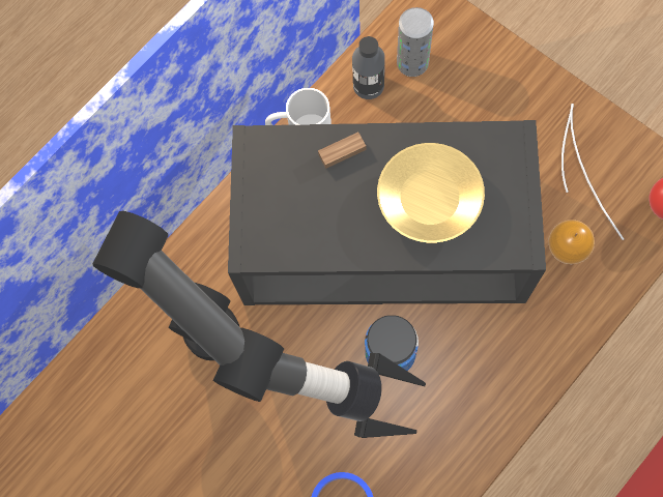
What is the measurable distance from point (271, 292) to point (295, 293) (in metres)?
0.04

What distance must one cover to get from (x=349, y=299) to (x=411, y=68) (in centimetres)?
39.6

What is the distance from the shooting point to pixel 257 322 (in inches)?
59.30

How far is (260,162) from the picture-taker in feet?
4.56

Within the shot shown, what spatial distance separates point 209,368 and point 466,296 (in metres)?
0.41

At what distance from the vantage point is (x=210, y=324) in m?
1.16

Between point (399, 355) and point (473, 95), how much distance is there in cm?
47.9

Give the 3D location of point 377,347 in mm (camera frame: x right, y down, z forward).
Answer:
(65, 140, 1390)

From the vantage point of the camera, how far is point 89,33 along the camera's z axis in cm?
248.6

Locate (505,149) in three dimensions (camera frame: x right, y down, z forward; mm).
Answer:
(243, -139, 1382)

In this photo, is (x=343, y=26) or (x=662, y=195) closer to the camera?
(x=662, y=195)

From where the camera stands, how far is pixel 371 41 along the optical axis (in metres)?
1.50

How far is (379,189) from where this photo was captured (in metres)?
1.35

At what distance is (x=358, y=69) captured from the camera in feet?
5.01

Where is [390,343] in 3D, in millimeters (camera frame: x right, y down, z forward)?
(83, 134, 1391)

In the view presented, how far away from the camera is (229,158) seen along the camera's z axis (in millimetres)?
1976

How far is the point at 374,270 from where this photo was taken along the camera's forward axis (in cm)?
133.6

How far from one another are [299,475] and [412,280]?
1.109 ft

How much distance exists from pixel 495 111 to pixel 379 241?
1.263 ft
